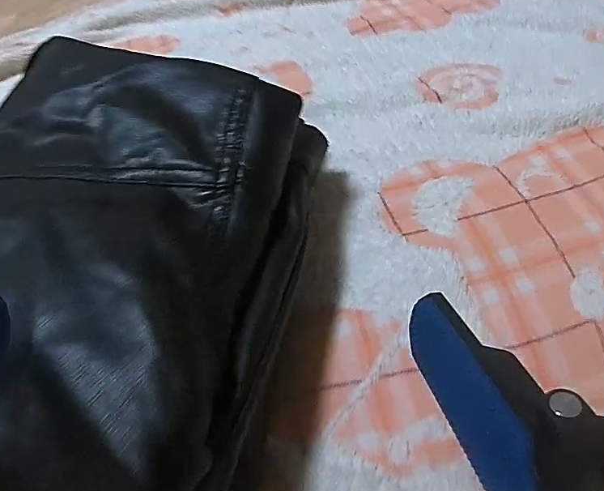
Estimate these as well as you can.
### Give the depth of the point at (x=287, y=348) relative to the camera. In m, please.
I'd say 0.243 meters.

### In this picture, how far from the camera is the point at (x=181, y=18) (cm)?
Roughly 50.2 centimeters.

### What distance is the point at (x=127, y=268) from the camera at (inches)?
Close to 7.3 inches.

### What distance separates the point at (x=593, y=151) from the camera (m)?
The depth is 0.278 meters.

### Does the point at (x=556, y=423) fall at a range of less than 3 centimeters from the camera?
no

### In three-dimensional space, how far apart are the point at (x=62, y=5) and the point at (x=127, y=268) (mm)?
approx 677 millimeters

